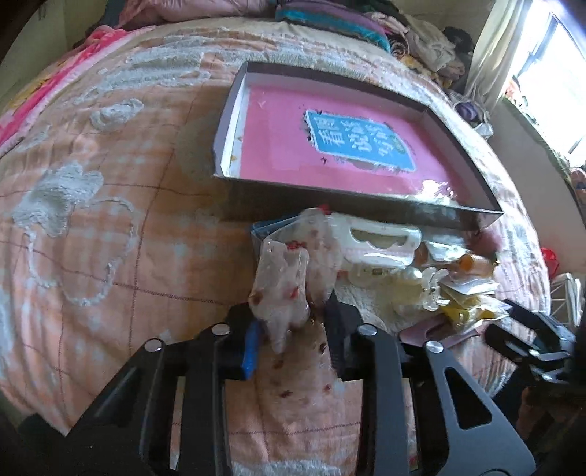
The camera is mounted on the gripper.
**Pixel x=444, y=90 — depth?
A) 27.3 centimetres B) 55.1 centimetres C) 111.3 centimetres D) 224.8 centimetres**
C)

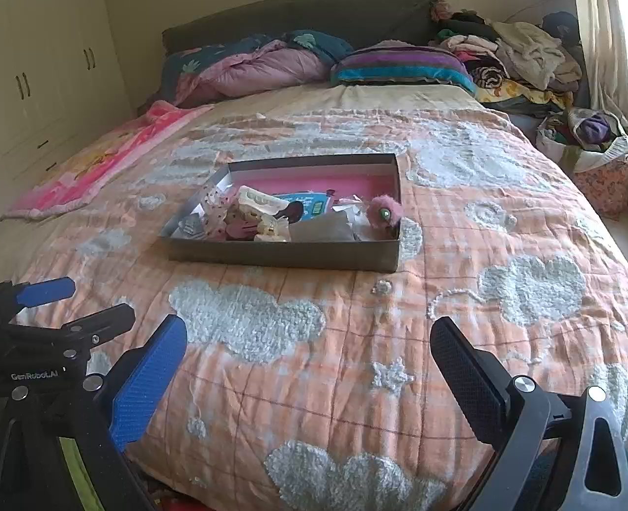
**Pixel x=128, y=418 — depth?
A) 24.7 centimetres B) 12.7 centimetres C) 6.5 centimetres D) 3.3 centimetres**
C)

